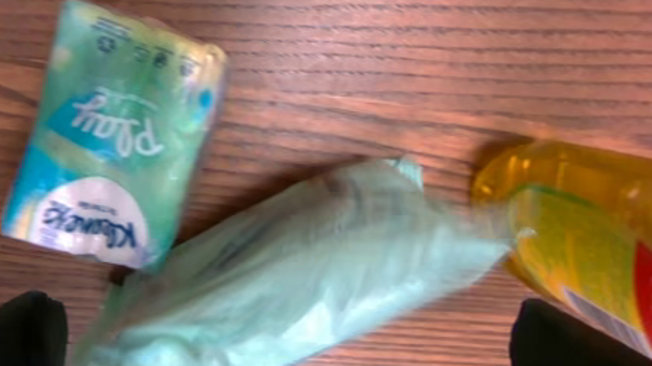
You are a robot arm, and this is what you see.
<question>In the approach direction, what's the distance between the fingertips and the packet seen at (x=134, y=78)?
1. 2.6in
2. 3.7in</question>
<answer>1</answer>
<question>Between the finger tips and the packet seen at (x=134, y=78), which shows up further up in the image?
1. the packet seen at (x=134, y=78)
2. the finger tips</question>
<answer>1</answer>
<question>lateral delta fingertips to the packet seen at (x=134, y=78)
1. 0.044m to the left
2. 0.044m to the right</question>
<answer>1</answer>
